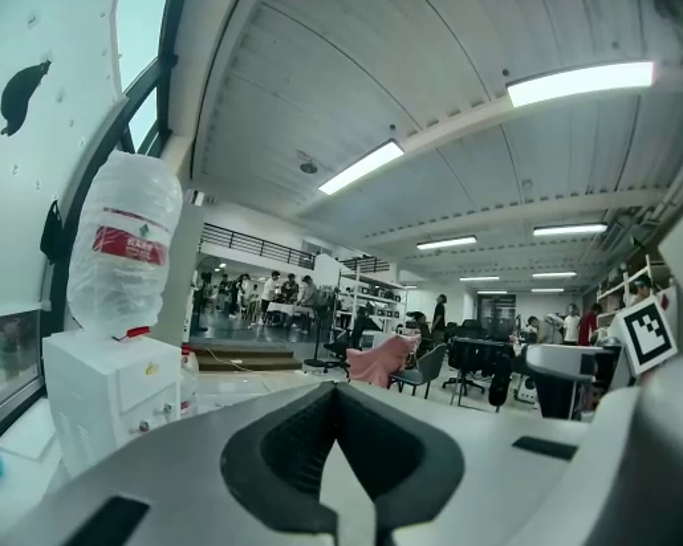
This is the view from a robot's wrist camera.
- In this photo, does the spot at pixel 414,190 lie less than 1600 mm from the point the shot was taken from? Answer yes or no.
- No.
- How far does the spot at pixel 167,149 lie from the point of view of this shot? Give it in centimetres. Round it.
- 151 cm.
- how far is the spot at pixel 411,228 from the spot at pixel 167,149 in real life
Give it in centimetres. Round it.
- 409 cm.
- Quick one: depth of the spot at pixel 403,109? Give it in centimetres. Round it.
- 157 cm.
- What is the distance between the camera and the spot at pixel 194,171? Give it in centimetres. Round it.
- 246 cm.
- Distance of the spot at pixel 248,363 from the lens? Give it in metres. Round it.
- 2.61 m.
